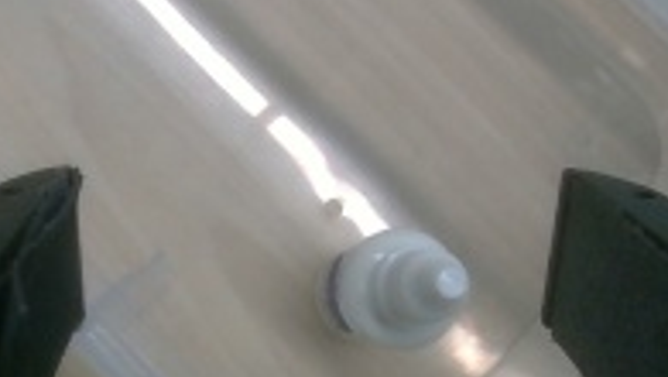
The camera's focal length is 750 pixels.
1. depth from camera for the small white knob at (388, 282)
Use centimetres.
17.6
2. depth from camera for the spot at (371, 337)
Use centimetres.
18.9
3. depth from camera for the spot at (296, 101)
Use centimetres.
25.1
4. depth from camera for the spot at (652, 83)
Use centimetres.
27.7
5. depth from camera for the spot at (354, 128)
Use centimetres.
25.3
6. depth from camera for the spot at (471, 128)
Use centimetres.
26.1
